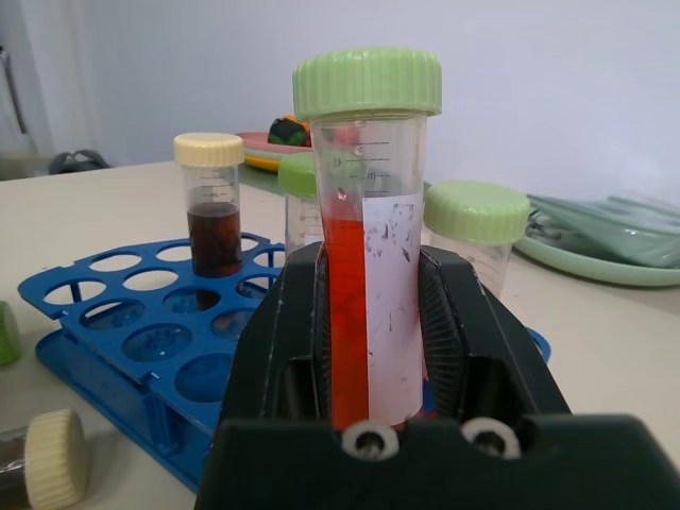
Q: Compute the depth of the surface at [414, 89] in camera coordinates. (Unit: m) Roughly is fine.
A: Estimated at 0.08 m.
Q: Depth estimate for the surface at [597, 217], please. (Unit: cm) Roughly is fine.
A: About 35 cm.
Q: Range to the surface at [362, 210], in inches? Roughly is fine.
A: The surface at [362, 210] sits about 4 in away.
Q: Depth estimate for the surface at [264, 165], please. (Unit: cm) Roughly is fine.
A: Roughly 59 cm from the viewpoint.
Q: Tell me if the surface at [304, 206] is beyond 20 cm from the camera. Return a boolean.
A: false
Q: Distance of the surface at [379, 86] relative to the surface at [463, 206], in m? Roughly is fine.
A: approx 0.06 m
